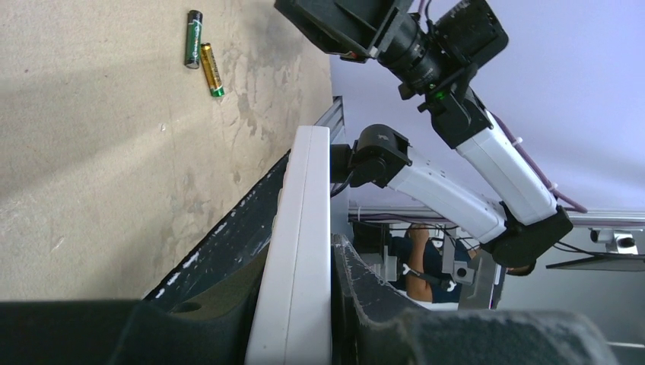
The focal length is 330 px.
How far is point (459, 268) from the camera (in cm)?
87.8
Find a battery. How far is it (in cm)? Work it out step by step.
Location: (214, 80)
Edge pixels: (203, 43), (218, 96)
Span in the image = √((218 - 203)² + (96 - 43)²) = 55 px
True span ≈ 4.2 cm
Distance from the camera = focal length · true span / span in the image = 330 · 4.2 / 55 = 25.2 cm
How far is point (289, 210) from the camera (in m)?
0.117
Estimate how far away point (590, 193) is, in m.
0.725
